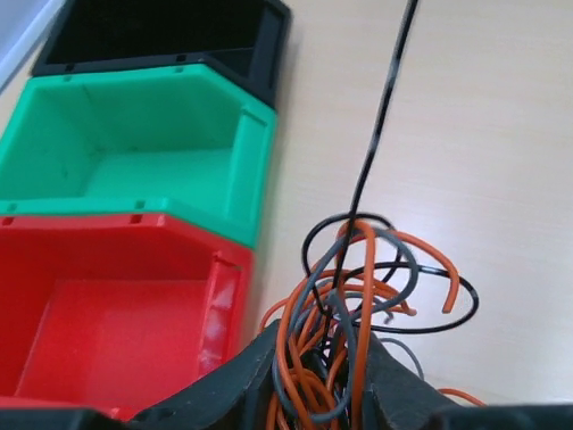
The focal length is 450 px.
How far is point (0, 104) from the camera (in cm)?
44.5
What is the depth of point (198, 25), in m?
0.404
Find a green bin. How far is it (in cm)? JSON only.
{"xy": [173, 141], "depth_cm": 37.0}
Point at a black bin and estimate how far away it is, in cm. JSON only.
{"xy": [237, 36], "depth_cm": 41.2}
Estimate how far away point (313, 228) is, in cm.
33.4
